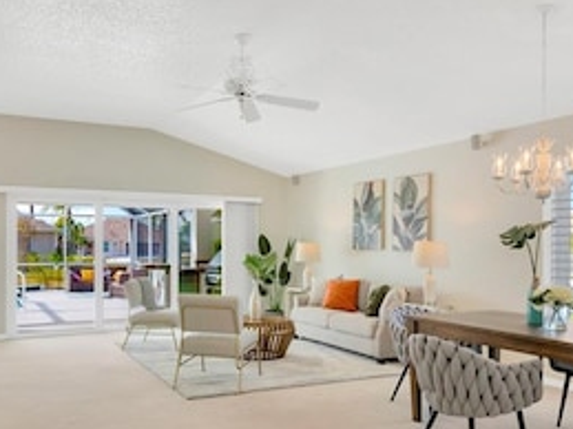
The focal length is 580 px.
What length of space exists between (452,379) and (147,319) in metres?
4.33

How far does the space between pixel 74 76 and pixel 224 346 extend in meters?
3.39

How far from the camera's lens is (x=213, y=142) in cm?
910

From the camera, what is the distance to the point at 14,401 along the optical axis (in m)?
4.59

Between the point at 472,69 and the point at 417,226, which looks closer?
the point at 472,69

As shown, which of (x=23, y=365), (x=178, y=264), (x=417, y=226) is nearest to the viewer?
(x=23, y=365)

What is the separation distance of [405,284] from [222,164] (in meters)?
3.76

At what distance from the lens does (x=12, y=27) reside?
15.9 ft

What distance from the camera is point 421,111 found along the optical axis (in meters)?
6.16

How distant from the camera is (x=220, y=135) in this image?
28.6ft

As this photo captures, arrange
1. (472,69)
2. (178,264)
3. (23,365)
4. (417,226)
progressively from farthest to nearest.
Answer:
(178,264), (417,226), (23,365), (472,69)

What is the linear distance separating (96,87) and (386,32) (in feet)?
11.6

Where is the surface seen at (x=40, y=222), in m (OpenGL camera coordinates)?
(-3.64, -0.13, -8.30)

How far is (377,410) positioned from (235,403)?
3.72ft

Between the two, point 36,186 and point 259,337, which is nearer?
point 259,337

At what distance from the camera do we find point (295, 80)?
610 centimetres

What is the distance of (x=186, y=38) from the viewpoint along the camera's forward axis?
5072mm

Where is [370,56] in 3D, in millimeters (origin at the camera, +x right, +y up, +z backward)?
(717, 1375, -5247)

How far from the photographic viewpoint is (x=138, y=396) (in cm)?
480

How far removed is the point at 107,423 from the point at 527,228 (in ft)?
10.9

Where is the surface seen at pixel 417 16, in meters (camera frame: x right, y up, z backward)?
(0.95, 1.45, -4.47)

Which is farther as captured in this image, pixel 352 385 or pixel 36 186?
pixel 36 186

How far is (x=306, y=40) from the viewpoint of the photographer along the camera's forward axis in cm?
509
